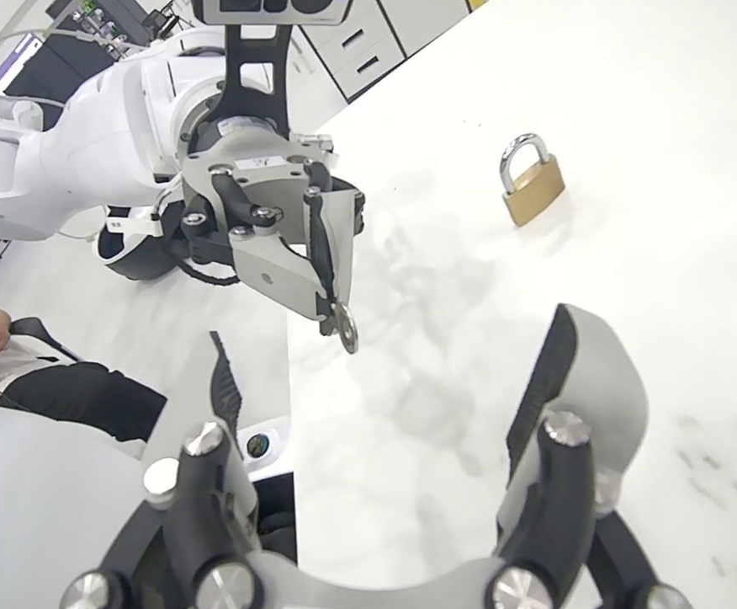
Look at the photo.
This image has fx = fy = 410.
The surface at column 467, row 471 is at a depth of 23.6 centimeters.
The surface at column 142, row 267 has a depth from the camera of 224.2 centimeters.
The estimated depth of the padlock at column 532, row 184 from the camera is 28.8 centimeters.
